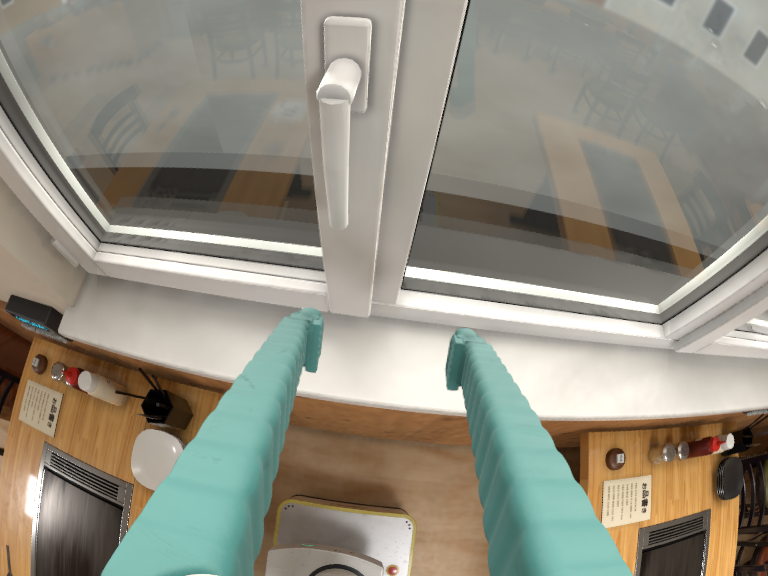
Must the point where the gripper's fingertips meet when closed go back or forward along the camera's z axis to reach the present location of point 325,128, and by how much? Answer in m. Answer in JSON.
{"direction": "back", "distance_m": 0.104}

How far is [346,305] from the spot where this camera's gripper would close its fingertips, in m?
0.231

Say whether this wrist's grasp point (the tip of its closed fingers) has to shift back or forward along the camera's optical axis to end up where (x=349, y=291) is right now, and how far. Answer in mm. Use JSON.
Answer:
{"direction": "forward", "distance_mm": 184}

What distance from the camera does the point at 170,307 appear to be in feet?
1.886

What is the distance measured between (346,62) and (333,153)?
57 mm

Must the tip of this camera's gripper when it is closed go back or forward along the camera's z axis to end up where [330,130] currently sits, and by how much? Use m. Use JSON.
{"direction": "back", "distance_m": 0.104}

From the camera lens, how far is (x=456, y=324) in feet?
1.945

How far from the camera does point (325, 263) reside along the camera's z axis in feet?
1.400

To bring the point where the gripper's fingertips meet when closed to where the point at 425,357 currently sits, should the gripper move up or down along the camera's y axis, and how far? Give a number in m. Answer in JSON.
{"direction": "down", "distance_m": 0.061}

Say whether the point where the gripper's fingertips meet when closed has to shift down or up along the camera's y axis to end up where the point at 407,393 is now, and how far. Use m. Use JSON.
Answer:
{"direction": "down", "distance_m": 0.112}

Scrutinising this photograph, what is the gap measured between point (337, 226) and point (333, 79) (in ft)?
0.411

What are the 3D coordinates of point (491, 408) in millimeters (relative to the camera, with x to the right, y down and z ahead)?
(46, 52, 148)

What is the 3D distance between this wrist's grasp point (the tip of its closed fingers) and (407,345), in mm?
287

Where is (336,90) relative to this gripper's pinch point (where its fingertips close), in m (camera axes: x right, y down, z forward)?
(-0.027, -0.156, -0.123)

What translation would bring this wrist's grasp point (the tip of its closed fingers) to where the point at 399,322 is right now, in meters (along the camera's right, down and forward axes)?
(0.024, 0.007, 0.299)

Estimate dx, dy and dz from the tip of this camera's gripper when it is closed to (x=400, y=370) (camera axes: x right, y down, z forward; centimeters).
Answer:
(2.5, 7.9, 26.1)

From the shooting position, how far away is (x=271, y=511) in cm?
134.7

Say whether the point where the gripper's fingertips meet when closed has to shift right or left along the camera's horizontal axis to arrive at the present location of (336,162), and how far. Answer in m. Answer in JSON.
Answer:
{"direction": "left", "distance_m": 0.031}

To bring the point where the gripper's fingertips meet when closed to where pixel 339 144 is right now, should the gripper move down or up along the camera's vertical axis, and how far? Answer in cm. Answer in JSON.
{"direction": "up", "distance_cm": 13.5}
